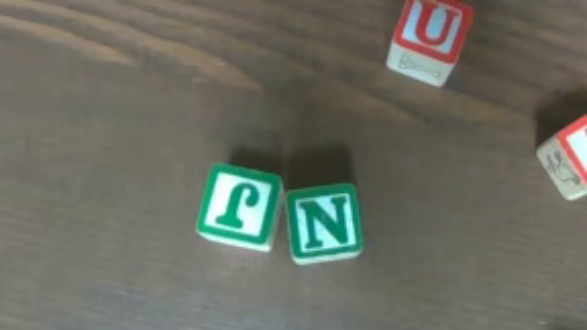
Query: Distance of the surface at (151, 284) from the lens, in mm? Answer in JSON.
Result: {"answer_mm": 302}
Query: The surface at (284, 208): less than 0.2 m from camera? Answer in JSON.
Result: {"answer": false}
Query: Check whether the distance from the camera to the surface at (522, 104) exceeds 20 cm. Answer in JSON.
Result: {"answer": true}
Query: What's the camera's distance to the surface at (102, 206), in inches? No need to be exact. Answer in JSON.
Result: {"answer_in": 12}
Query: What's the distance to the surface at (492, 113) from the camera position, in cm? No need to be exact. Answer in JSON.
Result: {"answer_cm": 31}
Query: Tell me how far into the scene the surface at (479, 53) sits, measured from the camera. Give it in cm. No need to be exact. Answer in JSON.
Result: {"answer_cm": 32}
